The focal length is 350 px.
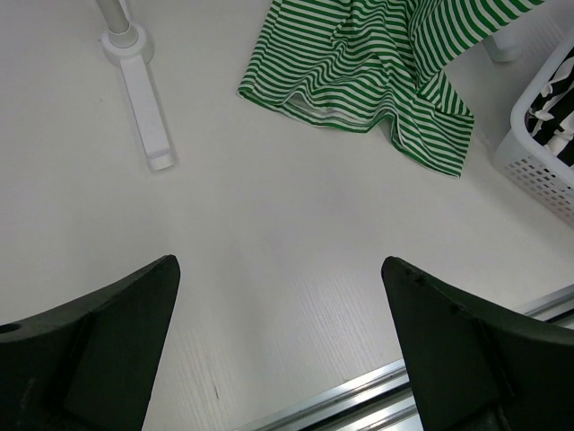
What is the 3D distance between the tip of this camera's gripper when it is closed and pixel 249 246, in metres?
0.27

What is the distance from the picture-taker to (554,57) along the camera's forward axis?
1.269ft

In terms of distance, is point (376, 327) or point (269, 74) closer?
point (376, 327)

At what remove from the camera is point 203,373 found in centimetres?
37.7

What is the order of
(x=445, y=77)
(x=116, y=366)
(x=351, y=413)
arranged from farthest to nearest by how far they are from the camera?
(x=445, y=77) → (x=351, y=413) → (x=116, y=366)

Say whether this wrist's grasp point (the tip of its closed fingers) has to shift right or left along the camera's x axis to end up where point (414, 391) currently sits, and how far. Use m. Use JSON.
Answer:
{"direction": "right", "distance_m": 0.044}

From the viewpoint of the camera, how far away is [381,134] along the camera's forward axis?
1.516 ft

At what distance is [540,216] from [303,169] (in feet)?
1.03

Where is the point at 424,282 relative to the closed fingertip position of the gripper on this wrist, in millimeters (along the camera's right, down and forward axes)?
(44, 1, -40)

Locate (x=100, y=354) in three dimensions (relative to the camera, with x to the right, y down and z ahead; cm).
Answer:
(-4.6, 3.3, 8.5)

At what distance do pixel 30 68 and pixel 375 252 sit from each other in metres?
0.50

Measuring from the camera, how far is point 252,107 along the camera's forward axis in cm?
45.9

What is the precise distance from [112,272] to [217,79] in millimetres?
278

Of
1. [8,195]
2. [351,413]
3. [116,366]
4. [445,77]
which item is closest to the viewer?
[116,366]

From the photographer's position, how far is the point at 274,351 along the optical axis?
388 millimetres

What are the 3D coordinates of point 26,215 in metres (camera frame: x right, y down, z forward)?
(-0.306, -0.003, 0.404)

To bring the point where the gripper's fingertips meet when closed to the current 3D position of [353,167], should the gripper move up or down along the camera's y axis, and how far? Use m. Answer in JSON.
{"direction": "up", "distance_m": 0.085}

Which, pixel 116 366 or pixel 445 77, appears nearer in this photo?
pixel 116 366

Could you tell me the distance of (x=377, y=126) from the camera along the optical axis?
1.524 feet

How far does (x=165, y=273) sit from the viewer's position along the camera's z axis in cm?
12.9

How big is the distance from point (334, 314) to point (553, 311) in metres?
0.27

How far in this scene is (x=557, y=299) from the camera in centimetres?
42.6

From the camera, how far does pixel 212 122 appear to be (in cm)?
45.0

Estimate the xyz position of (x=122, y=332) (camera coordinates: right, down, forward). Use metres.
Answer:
(-0.046, 0.031, 0.096)

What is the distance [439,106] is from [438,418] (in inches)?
17.82

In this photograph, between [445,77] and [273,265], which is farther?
[445,77]

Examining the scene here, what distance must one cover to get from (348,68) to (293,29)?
3.88 inches
